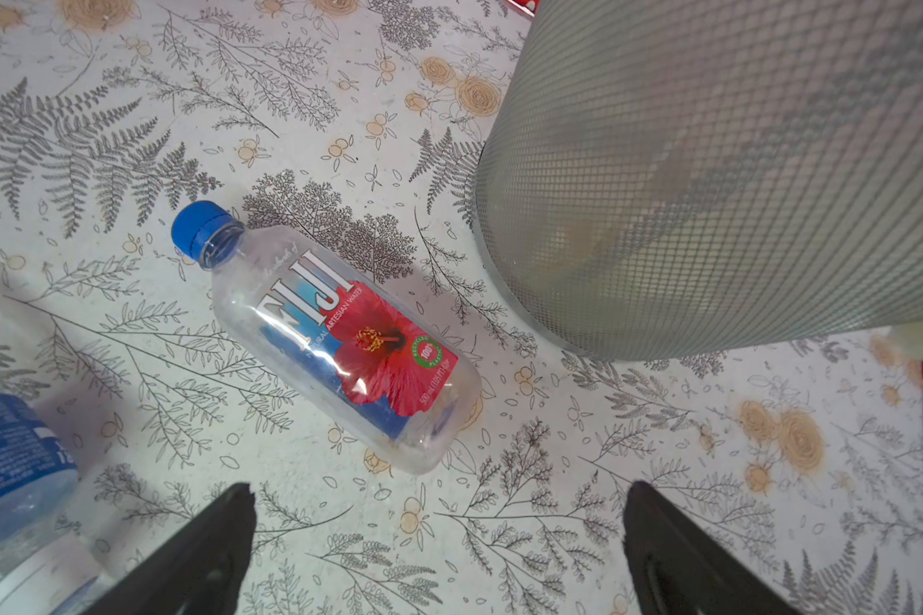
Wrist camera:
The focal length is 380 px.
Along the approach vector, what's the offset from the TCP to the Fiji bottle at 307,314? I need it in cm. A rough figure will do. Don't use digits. nine centimetres
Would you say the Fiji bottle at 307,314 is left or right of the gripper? left
